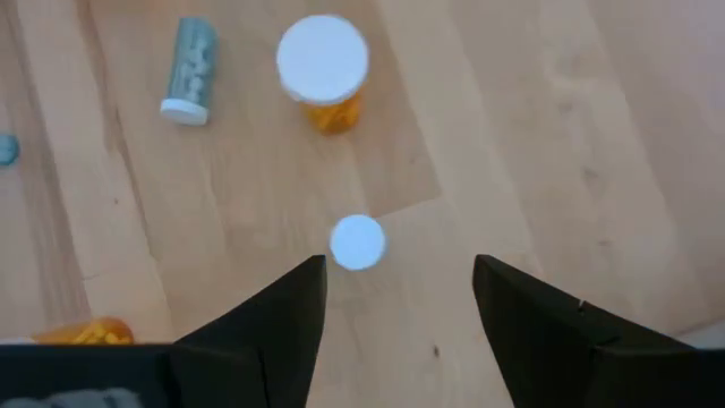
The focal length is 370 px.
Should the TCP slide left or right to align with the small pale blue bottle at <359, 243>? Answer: left
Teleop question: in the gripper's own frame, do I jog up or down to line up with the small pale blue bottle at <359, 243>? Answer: down
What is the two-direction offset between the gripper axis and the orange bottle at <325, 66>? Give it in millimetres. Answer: 30 to the left and 56 up
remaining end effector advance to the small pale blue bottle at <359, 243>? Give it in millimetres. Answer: 61
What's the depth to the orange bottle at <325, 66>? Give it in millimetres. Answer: 178
